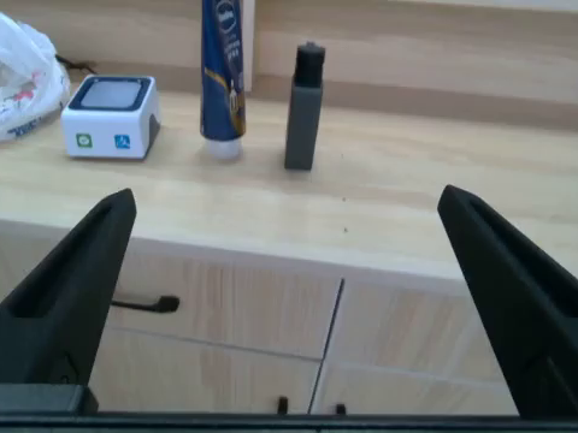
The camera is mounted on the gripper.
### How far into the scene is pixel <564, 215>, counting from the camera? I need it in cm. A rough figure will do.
around 47 cm

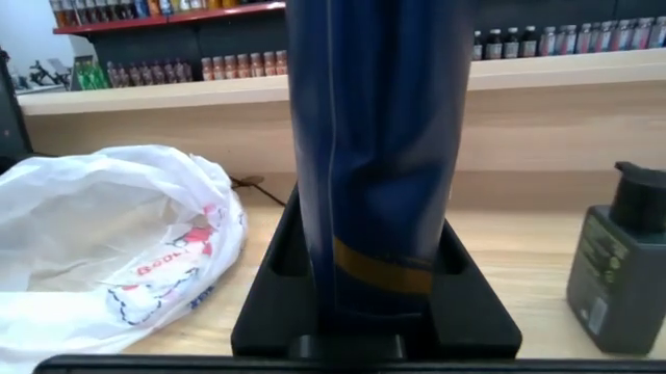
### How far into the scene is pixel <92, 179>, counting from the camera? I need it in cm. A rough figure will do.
around 45 cm

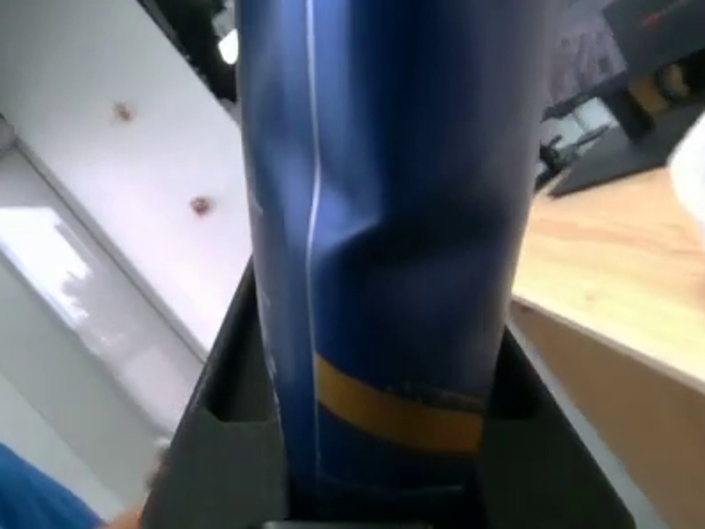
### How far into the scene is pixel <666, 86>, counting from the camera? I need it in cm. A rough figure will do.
around 95 cm

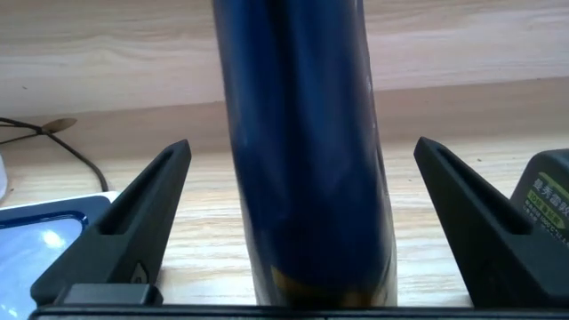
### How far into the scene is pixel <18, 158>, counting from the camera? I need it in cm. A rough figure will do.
around 35 cm

